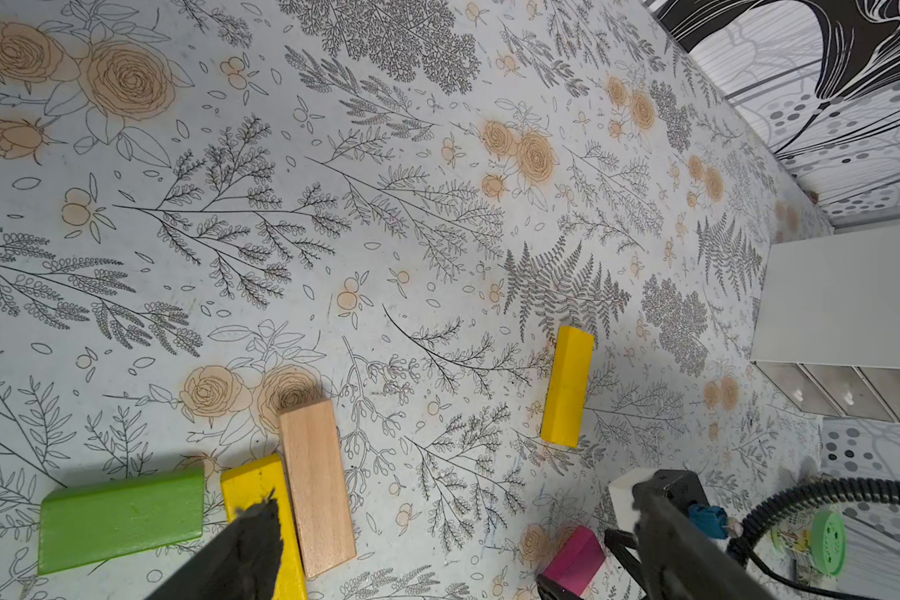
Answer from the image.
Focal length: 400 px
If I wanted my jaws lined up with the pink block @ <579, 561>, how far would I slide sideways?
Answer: 10.6 cm to the right, approximately.
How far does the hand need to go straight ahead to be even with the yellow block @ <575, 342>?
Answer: It's 22.0 cm.
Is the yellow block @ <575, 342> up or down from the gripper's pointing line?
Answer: It's down.
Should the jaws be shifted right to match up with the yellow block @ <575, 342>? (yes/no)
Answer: Yes
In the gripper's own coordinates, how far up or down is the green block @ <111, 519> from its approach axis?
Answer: Move the gripper 8.4 cm down.
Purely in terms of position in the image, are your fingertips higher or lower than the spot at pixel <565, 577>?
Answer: In the image, the fingertips appear higher than the spot at pixel <565, 577>.
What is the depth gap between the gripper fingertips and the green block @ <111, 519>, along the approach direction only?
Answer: That'd be 5.8 cm.
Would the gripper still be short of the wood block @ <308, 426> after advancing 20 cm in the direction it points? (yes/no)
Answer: No
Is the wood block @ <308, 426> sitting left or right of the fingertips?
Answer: Left for the wood block @ <308, 426>.
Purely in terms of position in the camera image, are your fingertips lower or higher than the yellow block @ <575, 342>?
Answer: The fingertips are lower in the camera image.
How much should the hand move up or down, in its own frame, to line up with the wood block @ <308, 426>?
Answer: Move the gripper 8.0 cm down.
